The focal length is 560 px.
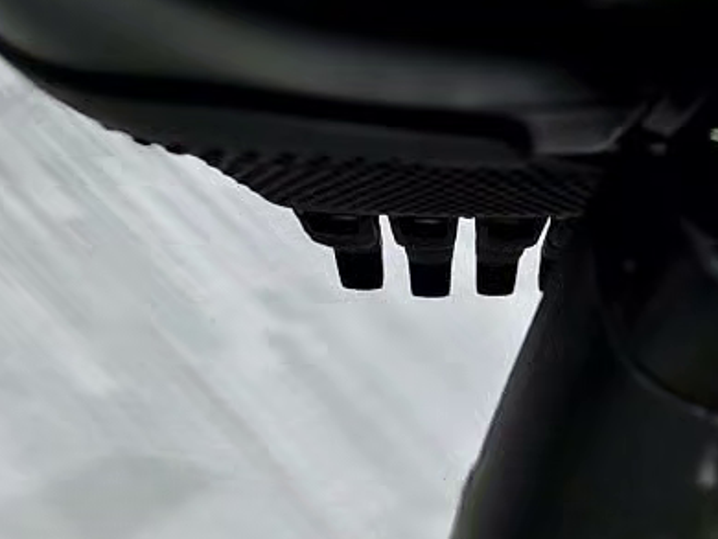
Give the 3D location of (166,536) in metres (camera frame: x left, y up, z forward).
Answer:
(0.207, -0.292, 0.626)

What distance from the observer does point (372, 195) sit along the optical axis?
3.22 inches

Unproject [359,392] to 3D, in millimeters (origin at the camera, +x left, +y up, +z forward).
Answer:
(-3, -188, 849)

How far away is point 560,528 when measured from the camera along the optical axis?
52 mm

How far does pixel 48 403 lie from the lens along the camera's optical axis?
27.06 inches

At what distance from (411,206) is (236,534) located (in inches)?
26.05

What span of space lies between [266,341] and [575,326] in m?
0.816

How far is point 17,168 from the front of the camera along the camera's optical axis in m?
0.892

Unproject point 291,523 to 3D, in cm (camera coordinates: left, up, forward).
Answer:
(8.2, -31.0, 67.4)

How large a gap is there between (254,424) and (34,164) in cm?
47.8

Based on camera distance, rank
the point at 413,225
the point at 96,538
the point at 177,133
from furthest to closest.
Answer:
the point at 96,538 > the point at 413,225 > the point at 177,133

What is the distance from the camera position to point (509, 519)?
0.057m

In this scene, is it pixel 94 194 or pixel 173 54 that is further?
pixel 94 194

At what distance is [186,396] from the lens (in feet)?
2.444

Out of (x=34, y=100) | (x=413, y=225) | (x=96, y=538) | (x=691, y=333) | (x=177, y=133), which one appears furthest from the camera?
(x=34, y=100)

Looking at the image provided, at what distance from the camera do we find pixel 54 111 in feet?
3.252

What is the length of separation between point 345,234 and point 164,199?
34.38 inches

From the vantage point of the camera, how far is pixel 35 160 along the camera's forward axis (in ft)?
2.987

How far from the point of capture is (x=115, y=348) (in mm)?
758

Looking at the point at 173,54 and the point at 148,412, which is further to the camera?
the point at 148,412

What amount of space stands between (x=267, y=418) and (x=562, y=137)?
0.752m

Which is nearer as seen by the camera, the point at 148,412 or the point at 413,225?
the point at 413,225

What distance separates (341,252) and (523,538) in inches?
4.30
